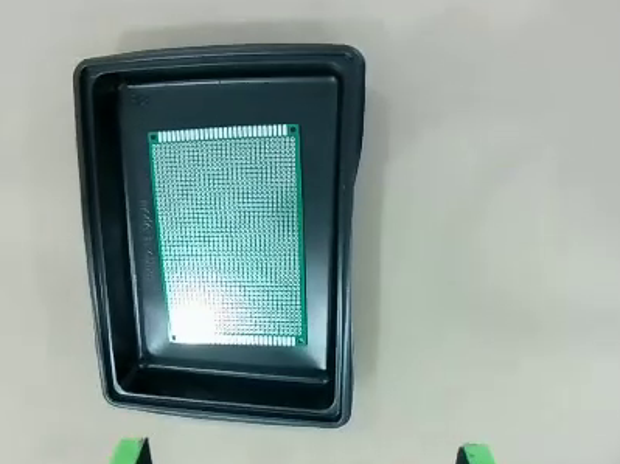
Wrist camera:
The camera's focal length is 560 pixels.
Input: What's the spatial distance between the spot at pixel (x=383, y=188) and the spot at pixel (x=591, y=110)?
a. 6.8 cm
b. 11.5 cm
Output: b. 11.5 cm
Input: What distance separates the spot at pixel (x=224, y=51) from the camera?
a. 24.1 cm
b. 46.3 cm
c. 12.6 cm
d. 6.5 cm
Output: a. 24.1 cm
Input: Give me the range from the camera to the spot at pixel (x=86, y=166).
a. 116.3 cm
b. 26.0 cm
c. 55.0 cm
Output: b. 26.0 cm
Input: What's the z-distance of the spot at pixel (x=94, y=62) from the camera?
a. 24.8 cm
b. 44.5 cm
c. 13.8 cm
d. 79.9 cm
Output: a. 24.8 cm
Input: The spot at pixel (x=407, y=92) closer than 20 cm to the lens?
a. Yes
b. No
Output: b. No
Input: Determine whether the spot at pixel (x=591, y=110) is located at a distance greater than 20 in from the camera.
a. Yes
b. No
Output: b. No
